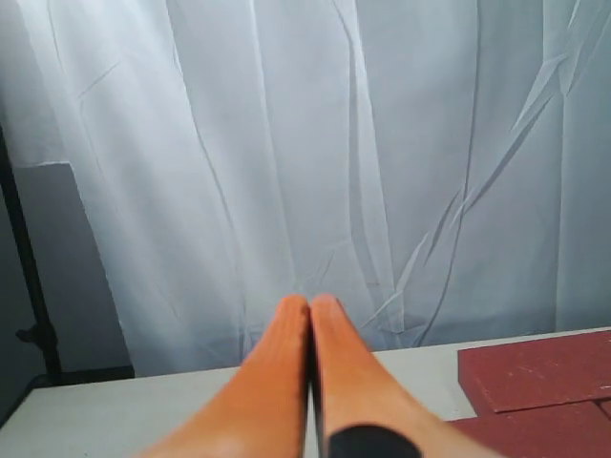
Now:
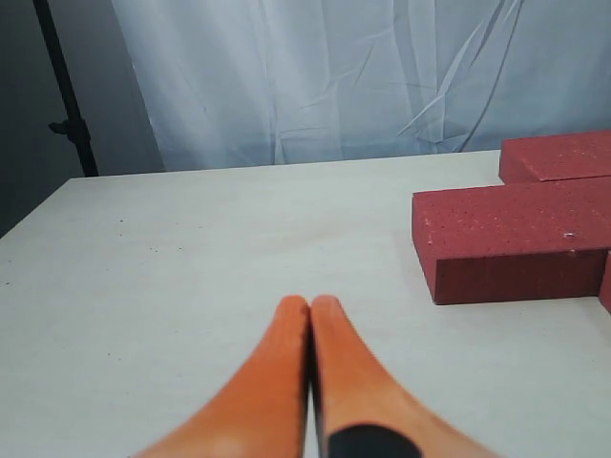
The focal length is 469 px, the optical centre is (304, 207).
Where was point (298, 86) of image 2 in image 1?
[265, 287]
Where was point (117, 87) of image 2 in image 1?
[89, 290]
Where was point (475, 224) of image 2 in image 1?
out of view
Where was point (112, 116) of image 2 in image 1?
[81, 317]
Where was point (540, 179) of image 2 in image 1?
[495, 410]
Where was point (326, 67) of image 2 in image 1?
[291, 270]
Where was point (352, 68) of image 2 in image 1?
[315, 270]
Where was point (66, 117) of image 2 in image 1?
[34, 323]
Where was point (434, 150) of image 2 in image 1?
[397, 340]
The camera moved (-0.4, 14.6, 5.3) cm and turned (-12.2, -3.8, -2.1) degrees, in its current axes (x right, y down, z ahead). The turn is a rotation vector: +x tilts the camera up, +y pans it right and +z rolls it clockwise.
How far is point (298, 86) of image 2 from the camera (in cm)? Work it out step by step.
Match in image 1: (265, 287)
Lens distortion: small
With the camera's turn undone = (265, 287) rotated by (12.2, 3.8, 2.1) degrees = (296, 185)
Parallax in y = 185 - 86 = 99 px
Pixels from centre = 185 - 207 = -22 px
Depth = (focal length * move down - pixels from centre * move ahead) / parallax = (469 * 14.6 - (-22) * 5.3) / 99 = (6847.4 - (-116.6)) / 99 = 6964 / 99 = 70.3 cm
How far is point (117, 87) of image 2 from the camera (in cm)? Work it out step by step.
Match in image 1: (89, 290)
Lens distortion: small
With the camera's turn undone = (89, 290) rotated by (12.2, 3.8, 2.1) degrees = (127, 181)
Parallax in y = 181 - 87 = 94 px
Pixels from centre = 181 - 207 = -26 px
Depth = (focal length * move down - pixels from centre * move ahead) / parallax = (469 * 14.6 - (-26) * 5.3) / 94 = (6847.4 - (-137.8)) / 94 = 6985.2 / 94 = 74.3 cm
